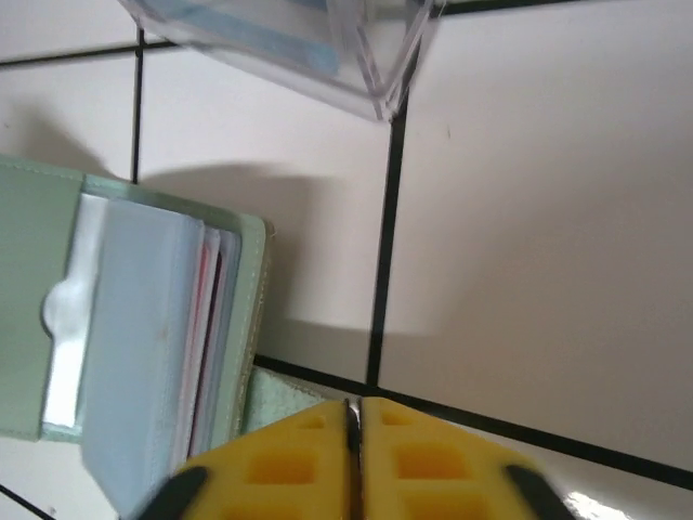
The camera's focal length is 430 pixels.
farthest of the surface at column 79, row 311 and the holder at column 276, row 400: the surface at column 79, row 311
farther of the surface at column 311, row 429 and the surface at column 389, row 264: the surface at column 389, row 264
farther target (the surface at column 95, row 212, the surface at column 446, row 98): the surface at column 95, row 212
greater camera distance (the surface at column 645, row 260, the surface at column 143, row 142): the surface at column 143, row 142
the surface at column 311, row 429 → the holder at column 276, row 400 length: 2.1 inches
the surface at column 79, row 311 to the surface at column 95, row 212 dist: 1.5 inches
